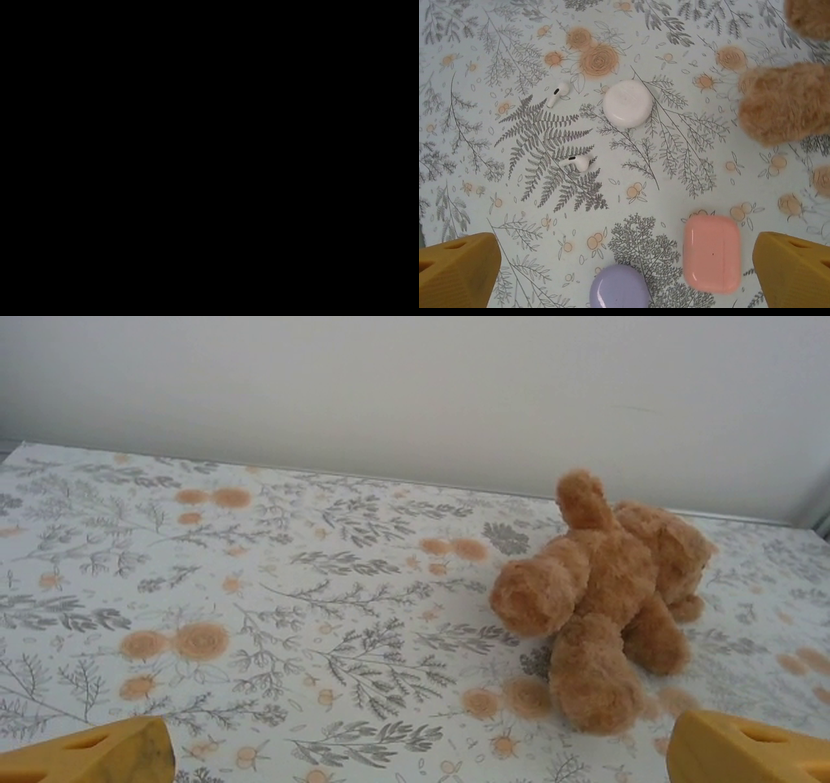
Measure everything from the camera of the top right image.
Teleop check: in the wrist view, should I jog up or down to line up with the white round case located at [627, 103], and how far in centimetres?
Up by 0.7 centimeters
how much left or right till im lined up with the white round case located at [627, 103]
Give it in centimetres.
Right by 0.2 centimeters
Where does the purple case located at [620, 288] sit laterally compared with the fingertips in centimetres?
Left by 0.5 centimeters
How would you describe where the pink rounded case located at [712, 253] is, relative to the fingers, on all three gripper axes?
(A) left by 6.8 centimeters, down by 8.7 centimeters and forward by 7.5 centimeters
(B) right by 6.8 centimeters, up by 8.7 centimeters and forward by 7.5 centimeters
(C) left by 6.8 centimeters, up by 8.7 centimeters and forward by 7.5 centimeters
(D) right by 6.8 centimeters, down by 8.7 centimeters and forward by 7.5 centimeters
(D)
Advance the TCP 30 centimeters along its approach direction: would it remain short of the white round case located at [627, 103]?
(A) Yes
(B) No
(B)
